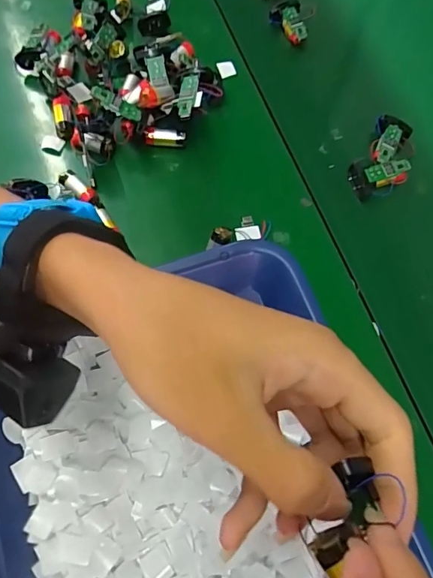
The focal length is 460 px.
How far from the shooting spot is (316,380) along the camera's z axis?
160 millimetres

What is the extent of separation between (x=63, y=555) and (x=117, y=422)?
0.084 meters

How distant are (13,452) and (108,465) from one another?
0.203 ft

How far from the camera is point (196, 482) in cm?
30.6

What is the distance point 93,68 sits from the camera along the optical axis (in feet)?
1.427

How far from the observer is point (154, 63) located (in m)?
0.417

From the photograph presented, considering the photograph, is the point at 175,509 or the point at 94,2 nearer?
the point at 175,509

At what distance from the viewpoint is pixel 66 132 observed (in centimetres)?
41.1

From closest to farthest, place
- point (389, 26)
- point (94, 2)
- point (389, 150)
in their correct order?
point (389, 150), point (94, 2), point (389, 26)

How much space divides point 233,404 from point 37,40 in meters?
0.426

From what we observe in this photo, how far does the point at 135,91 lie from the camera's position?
0.408m

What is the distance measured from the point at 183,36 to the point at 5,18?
0.603ft

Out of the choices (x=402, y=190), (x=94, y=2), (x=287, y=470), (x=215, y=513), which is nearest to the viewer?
(x=287, y=470)

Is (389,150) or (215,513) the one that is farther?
(389,150)

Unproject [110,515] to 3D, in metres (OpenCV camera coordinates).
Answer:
(-0.069, 0.147, 0.297)

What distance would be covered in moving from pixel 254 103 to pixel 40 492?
15.18 inches

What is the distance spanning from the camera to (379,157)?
0.418m

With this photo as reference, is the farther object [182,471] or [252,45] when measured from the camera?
[252,45]

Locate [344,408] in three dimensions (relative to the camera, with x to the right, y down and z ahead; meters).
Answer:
(0.047, 0.044, 0.168)

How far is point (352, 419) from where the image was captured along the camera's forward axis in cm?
16.9

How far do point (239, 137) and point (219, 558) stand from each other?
0.375 m

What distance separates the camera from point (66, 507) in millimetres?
294

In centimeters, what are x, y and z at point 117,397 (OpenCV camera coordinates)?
(-7.1, 7.8, 32.8)
